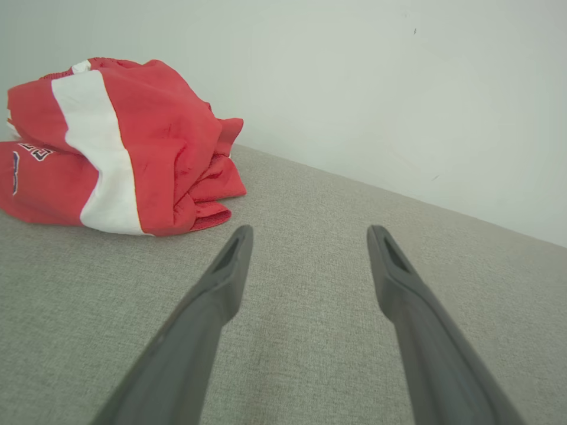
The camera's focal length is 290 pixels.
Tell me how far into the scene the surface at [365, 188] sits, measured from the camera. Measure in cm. 42.4
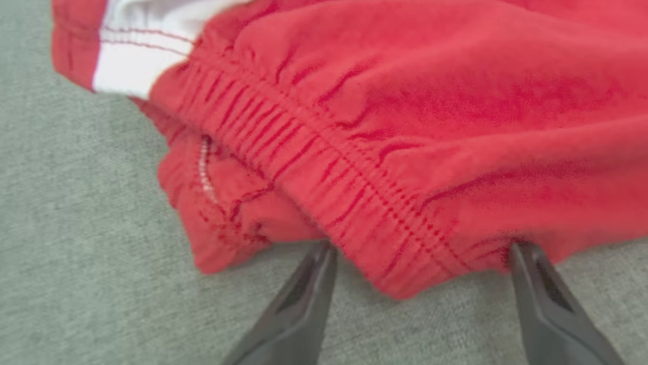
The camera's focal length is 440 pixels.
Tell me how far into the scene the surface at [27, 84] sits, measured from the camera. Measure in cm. 17.0
